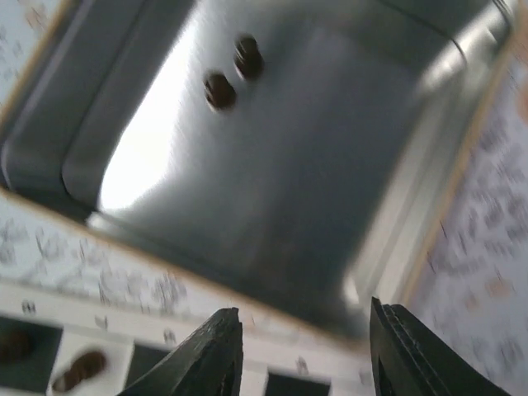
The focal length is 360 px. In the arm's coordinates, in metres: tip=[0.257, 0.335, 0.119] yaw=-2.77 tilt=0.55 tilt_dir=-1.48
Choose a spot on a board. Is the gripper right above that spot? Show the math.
Board: pixel (70, 325)
Spot straight below the gripper: (285, 276)
Error right in the image ≈ -0.115 m
Error up in the image ≈ -0.024 m
Image right, in the arm's axes = (cos(yaw), sin(yaw)) = (cos(-2.77), sin(-2.77)) = (-0.932, -0.363)
Image up, in the arm's axes = (-sin(yaw), cos(yaw)) = (0.363, -0.932)
Move = error right × image right + error up × image up = -0.115 × (-0.932, -0.363) + (-0.024) × (0.363, -0.932) = (0.098, 0.064) m
New position = tip + move = (0.257, 0.335) + (0.098, 0.064) = (0.355, 0.399) m
Length of the move = √(0.098² + 0.064²) = 0.117 m
Lined up (within 0.02 m)? 0.117 ≥ 0.02, so no
